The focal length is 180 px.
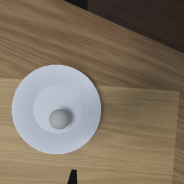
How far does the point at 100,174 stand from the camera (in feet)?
1.174

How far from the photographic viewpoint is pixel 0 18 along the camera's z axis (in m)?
0.381

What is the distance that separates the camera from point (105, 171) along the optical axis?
14.10 inches

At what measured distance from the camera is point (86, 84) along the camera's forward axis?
1.166ft

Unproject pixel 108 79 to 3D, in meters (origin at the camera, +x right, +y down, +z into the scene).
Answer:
(0.034, -0.025, 0.372)

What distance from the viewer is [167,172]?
35.8cm

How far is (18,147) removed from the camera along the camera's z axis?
0.362 m

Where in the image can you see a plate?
[51,96]

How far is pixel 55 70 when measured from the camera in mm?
358

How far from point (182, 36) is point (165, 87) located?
113.9 centimetres

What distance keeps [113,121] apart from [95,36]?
7.05 inches

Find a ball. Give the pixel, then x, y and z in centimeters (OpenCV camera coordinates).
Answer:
[59, 119], at (-6.0, 5.1, 32.3)

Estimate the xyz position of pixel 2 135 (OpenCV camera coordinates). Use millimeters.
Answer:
(-187, 91, 363)

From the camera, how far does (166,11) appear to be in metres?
1.333
